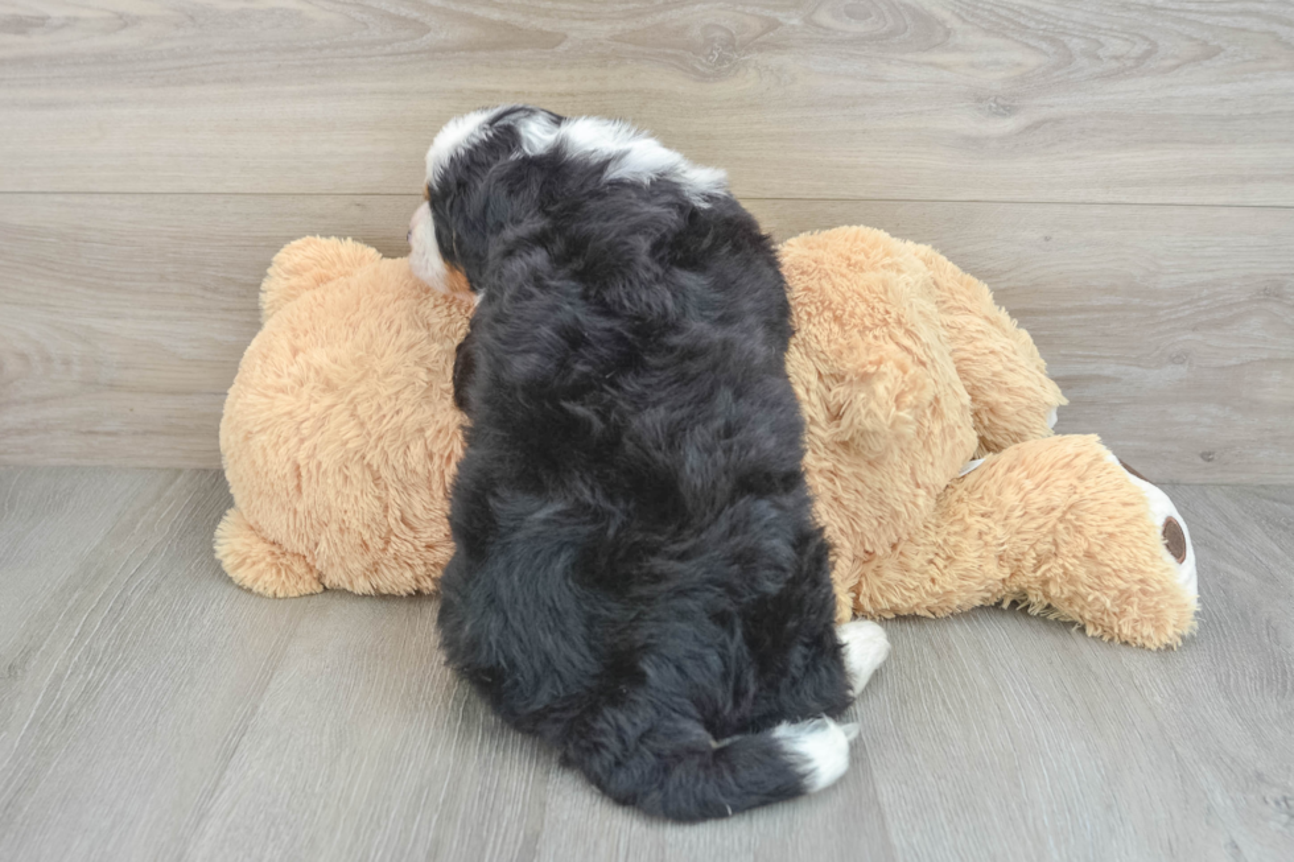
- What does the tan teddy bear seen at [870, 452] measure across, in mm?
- roughly 228 mm
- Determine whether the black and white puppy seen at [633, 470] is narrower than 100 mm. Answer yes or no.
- no
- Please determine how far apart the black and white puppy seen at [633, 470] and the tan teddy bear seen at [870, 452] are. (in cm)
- roughly 16.9 cm
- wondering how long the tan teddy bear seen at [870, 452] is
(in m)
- roughly 0.575 m
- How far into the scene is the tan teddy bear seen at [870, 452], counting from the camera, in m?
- roughly 0.717 m
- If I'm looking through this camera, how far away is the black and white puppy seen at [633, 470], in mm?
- roughly 618 mm
